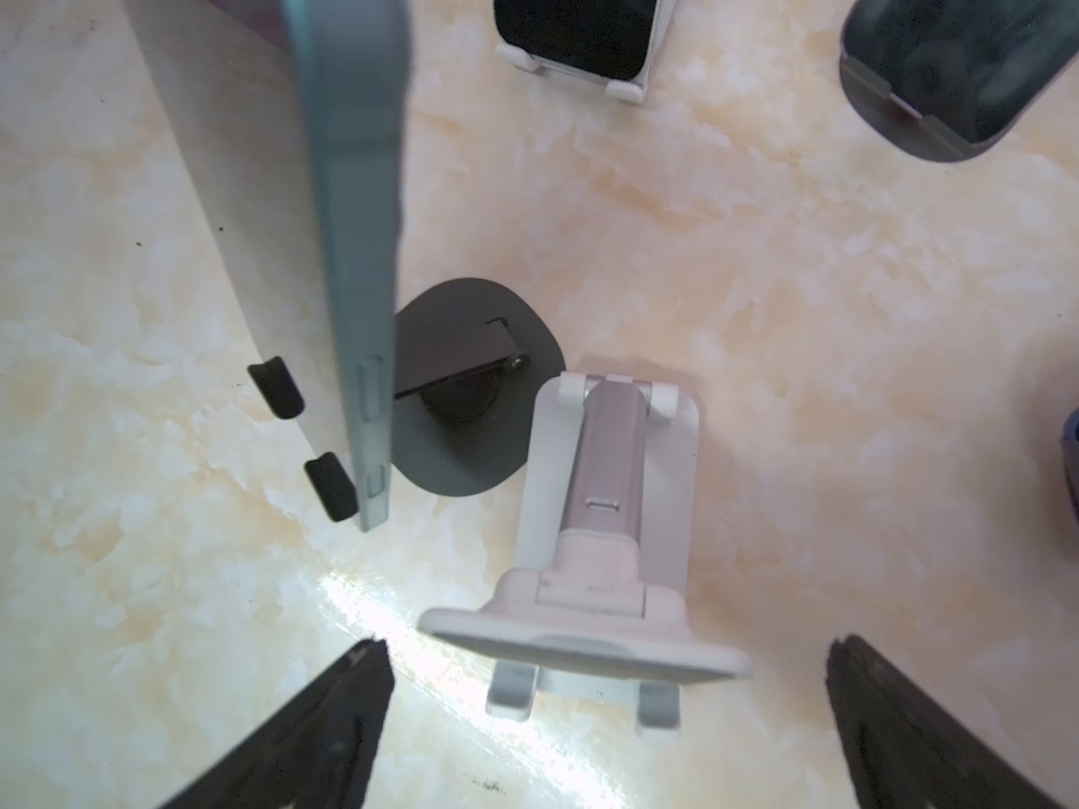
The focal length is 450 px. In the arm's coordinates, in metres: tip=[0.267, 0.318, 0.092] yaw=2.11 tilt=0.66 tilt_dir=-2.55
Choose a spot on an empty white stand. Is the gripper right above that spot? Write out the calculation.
Empty white stand: at (597, 491)
Where the gripper would land: (601, 665)
Gap right in the picture ≈ -0.002 m
Gap up in the picture ≈ 0.034 m
Picture right, in the arm's axes = (cos(yaw), sin(yaw)) = (cos(2.11), sin(2.11)) = (-0.513, 0.858)
Picture up, in the arm's axes = (-sin(yaw), cos(yaw)) = (-0.858, -0.513)
Move = gap right × picture right + gap up × picture up = -0.002 × (-0.513, 0.858) + 0.034 × (-0.858, -0.513) = (-0.028, -0.019) m
Target = tip + move = (0.267, 0.318) + (-0.028, -0.019) = (0.239, 0.299) m
Length of the move = √((-0.028)² + (-0.019)²) = 0.034 m
Lined up (within 0.02 m)? 0.034 ≥ 0.02, so no
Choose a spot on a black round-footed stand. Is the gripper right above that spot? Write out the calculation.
Black round-footed stand: at (454, 449)
Where the gripper would land: (601, 665)
Gap right in the picture ≈ -0.064 m
Gap up in the picture ≈ 0.051 m
Picture right, in the arm's axes = (cos(yaw), sin(yaw)) = (cos(2.11), sin(2.11)) = (-0.513, 0.858)
Picture up, in the arm's axes = (-sin(yaw), cos(yaw)) = (-0.858, -0.513)
Move = gap right × picture right + gap up × picture up = -0.064 × (-0.513, 0.858) + 0.051 × (-0.858, -0.513) = (-0.011, -0.081) m
Target = tip + move = (0.267, 0.318) + (-0.011, -0.081) = (0.256, 0.237) m
Length of the move = √((-0.011)² + (-0.081)²) = 0.082 m
Lined up (within 0.02 m)? 0.082 ≥ 0.02, so no
